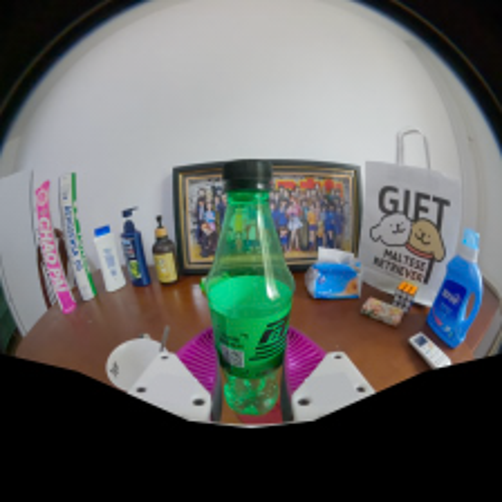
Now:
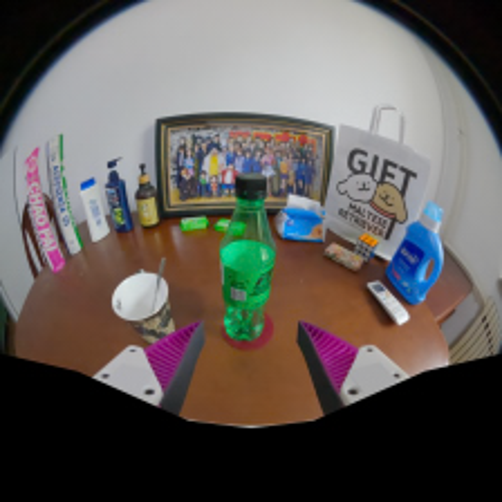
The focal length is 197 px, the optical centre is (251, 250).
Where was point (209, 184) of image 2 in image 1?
[234, 241]
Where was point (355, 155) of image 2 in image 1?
[385, 194]
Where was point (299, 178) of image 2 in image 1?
[328, 228]
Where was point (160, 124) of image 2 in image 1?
[177, 173]
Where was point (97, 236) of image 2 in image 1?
[112, 286]
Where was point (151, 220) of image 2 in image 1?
[169, 277]
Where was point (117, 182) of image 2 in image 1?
[133, 233]
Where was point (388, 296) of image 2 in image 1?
[431, 348]
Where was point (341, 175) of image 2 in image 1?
[373, 220]
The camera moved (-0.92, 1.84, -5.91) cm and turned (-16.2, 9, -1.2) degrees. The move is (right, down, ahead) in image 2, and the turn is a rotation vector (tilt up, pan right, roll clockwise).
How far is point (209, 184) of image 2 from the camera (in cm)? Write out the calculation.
Same point in image 1: (234, 241)
Lens distortion: small
Corrected for the turn = (234, 241) rotated by (16.2, -9, 1.2) degrees = (201, 181)
Shift in x = 201 - 209 = -8 px, too small to triangulate
Depth ≈ 61.7 cm
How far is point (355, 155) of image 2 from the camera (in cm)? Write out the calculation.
Same point in image 1: (385, 194)
Lens distortion: too large to triangulate
Depth ≈ 46.6 cm
